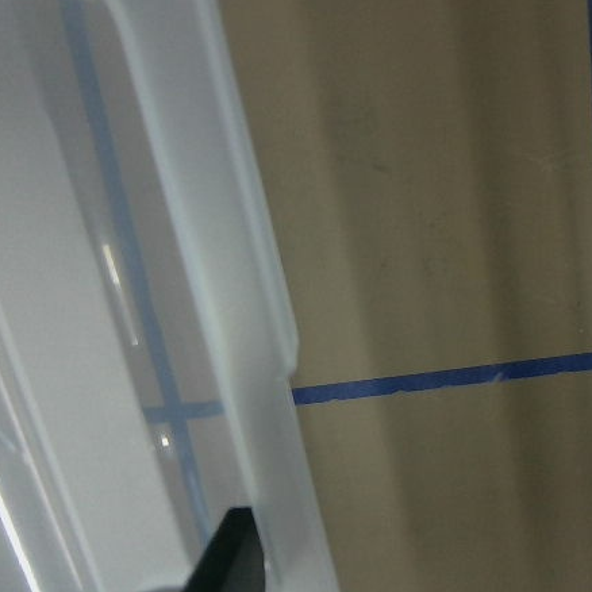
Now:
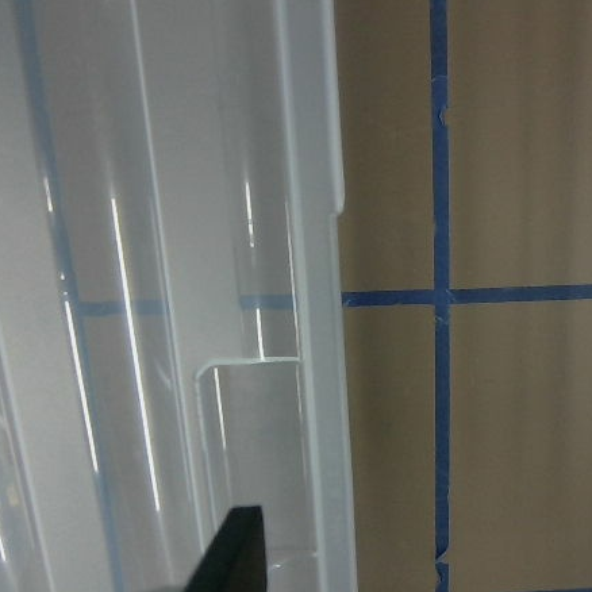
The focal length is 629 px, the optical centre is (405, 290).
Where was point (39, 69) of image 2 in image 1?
[111, 136]
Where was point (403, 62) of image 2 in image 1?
[556, 75]
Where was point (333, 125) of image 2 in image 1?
moved
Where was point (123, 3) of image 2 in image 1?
[203, 43]
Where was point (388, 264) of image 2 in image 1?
[547, 326]
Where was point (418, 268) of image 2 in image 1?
[586, 327]
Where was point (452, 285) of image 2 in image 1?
out of view
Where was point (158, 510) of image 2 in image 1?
out of view
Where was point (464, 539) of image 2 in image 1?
out of view
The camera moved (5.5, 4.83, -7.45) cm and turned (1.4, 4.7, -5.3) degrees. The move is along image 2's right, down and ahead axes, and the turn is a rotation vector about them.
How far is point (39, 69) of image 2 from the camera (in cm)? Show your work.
Same point in image 1: (111, 136)
Lens distortion: small
With the camera's turn undone = (111, 136) rotated by (-1.4, -4.7, 5.3) degrees = (63, 116)
Disparity in y = 116 - 69 = 47 px
Pixels from centre = 116 - 290 = -174 px
Depth = (focal length × move down - pixels from centre × move ahead) / disparity = (629 × 4.83 - (-174) × (-7.45)) / 47 = (3038.07 - 1296.3) / 47 = 1741.77 / 47 = 37.1 cm
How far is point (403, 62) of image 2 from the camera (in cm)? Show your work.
Same point in image 1: (556, 75)
Lens distortion: small
With the camera's turn undone = (556, 75) rotated by (-1.4, -4.7, 5.3) degrees = (519, 108)
Disparity in x = 519 - 403 = 116 px
Pixels from centre = 519 - 405 = 114 px
Depth = (focal length × move right - pixels from centre × move ahead) / disparity = (629 × 5.5 - 114 × (-7.45)) / 116 = (3459.5 - (-849.3)) / 116 = 4308.8 / 116 = 37.1 cm
